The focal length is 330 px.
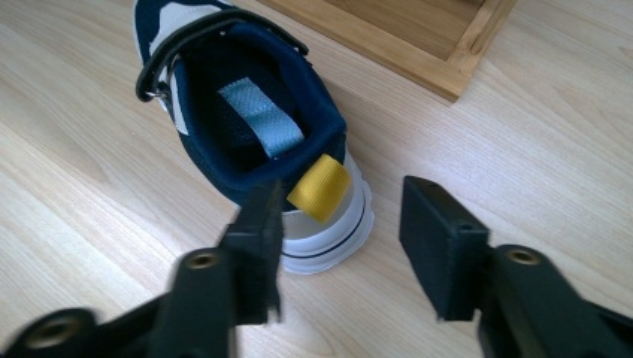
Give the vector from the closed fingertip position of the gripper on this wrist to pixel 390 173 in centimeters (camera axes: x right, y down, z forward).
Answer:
(4.2, -1.3, 10.8)

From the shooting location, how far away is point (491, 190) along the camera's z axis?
213 millimetres

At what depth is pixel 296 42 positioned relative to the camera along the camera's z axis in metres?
0.154

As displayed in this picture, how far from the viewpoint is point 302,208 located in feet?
0.350

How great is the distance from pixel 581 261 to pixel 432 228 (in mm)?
182

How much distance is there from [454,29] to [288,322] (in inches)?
9.38

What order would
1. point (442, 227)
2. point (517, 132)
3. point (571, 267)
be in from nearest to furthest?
1. point (442, 227)
2. point (571, 267)
3. point (517, 132)

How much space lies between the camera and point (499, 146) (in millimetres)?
221

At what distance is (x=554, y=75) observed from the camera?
231 mm

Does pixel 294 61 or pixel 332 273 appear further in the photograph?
pixel 332 273

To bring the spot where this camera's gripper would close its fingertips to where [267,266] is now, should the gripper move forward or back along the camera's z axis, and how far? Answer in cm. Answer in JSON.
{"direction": "back", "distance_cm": 3.9}

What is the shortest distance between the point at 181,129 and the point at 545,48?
25.9 cm

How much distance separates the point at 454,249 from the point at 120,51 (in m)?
0.291

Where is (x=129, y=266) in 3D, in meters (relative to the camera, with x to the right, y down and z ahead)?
(-0.125, 0.058, 0.216)

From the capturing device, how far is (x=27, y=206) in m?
0.231

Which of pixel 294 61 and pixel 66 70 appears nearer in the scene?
pixel 294 61

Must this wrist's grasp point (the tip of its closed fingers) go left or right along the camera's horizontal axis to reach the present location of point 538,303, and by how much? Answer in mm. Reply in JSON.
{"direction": "right", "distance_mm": 29}

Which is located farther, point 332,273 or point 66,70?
point 66,70

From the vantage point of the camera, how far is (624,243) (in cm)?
20.0

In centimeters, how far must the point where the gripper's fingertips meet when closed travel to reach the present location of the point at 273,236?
3.9

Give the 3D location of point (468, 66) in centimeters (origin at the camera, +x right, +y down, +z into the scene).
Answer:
(10.8, -8.0, 22.7)

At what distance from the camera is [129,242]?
22.0 cm

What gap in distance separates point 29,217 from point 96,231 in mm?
53

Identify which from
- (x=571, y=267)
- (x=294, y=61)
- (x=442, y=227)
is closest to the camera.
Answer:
(x=442, y=227)

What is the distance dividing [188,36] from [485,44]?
8.01 inches

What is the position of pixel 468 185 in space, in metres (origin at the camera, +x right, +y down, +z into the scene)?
(0.102, 0.004, 0.215)

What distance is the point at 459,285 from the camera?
75 millimetres
